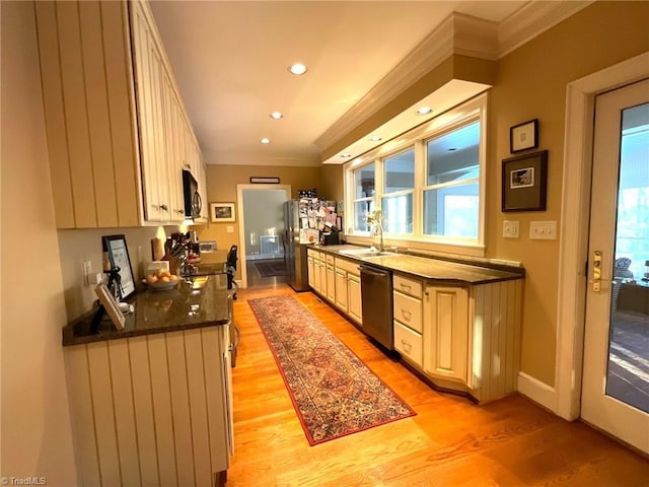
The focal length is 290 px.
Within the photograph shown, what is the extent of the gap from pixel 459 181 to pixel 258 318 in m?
2.98

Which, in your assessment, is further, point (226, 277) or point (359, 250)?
point (359, 250)

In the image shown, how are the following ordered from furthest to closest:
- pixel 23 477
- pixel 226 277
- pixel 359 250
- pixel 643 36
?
pixel 359 250
pixel 226 277
pixel 643 36
pixel 23 477

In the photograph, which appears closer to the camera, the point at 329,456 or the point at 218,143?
the point at 329,456

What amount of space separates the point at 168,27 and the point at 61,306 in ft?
6.09

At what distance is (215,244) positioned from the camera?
5566 mm

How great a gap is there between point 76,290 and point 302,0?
2.01m

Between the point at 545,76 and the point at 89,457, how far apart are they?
323 centimetres

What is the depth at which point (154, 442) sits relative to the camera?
131 centimetres

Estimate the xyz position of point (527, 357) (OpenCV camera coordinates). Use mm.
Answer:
(1481, 831, 2105)

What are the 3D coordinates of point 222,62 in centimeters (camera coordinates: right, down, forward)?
(-84, -150, 239)

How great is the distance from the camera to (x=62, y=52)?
3.73 feet

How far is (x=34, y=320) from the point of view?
3.41 feet

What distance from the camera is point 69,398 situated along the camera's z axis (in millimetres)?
1212

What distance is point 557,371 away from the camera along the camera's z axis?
1901 mm

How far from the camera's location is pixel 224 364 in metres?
1.42

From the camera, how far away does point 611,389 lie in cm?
171

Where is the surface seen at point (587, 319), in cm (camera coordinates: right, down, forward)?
(164, 47, 180)

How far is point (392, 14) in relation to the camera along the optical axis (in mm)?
1865

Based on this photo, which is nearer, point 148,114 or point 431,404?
point 148,114

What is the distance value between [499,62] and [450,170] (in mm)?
989

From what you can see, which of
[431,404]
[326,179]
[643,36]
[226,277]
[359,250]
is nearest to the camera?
[643,36]

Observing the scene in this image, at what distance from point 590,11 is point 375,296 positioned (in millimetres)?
2428
